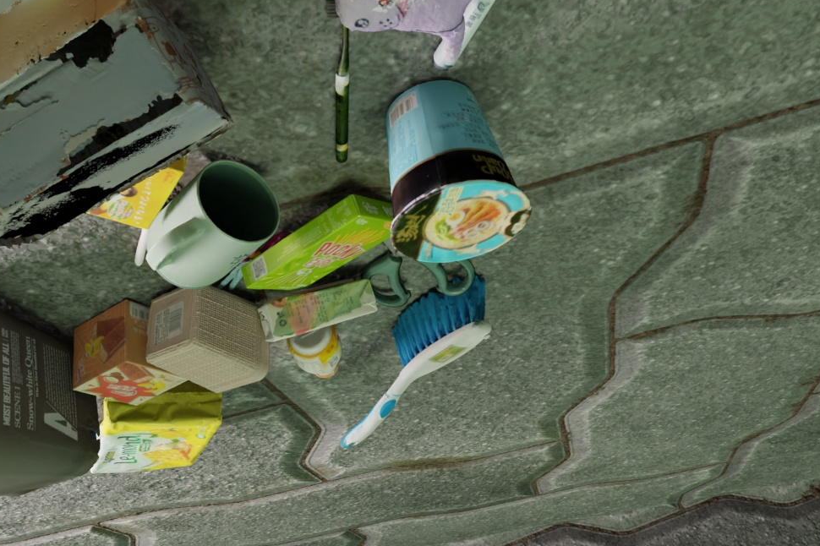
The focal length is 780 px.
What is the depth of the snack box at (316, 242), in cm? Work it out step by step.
Edges: (250, 289), (389, 203)
Physical size ≈ 16.4 cm
Apparent size = √((389 - 250)² + (289 - 203)²) = 163 px
Depth = focal length × physical size / apparent size = 780 × 16.4 / 163 = 78.5 cm
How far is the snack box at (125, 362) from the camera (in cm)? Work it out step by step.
Edges: (74, 328), (186, 380)
Physical size ≈ 14.0 cm
Apparent size = √((186 - 74)² + (380 - 328)²) = 123 px
Depth = focal length × physical size / apparent size = 780 × 14.0 / 123 = 88.8 cm
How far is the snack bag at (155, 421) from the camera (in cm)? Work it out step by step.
Edges: (99, 434), (222, 420)
Physical size ≈ 17.7 cm
Apparent size = √((222 - 99)² + (434 - 420)²) = 124 px
Depth = focal length × physical size / apparent size = 780 × 17.7 / 124 = 111.3 cm
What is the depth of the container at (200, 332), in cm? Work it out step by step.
Edges: (146, 343), (269, 343)
Physical size ≈ 13.6 cm
Apparent size = 269 - 146 = 123 px
Depth = focal length × physical size / apparent size = 780 × 13.6 / 123 = 86.2 cm
